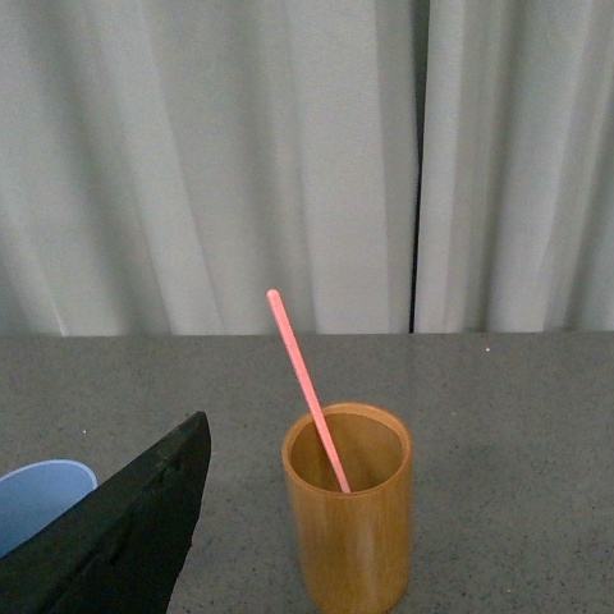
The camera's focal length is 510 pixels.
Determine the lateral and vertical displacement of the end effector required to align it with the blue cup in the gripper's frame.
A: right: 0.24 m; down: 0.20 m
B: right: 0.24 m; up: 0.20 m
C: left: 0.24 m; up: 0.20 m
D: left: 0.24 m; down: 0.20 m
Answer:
D
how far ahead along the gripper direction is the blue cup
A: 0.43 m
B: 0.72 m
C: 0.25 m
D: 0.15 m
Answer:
D
